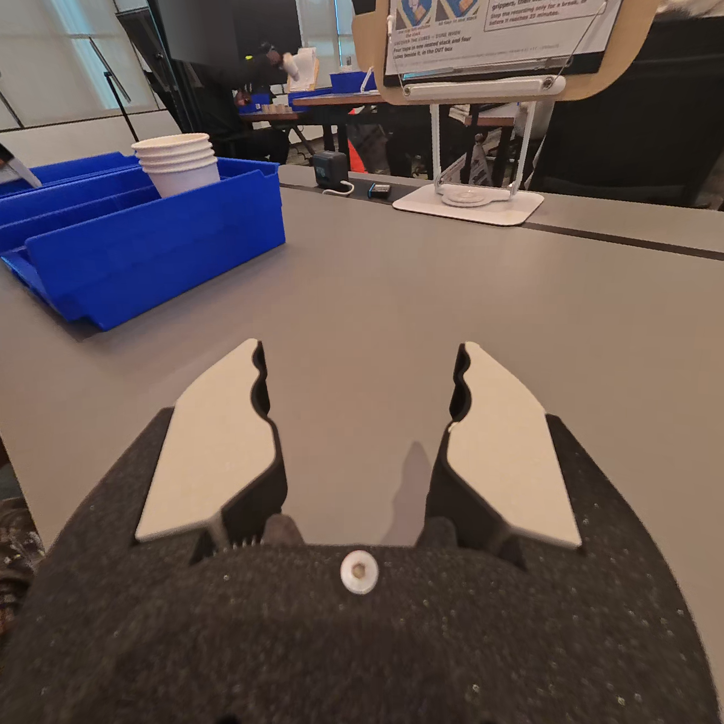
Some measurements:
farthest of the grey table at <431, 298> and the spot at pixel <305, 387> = grey table at <431, 298>
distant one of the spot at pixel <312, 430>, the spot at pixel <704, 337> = spot at pixel <704, 337>
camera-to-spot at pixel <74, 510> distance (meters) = 0.186
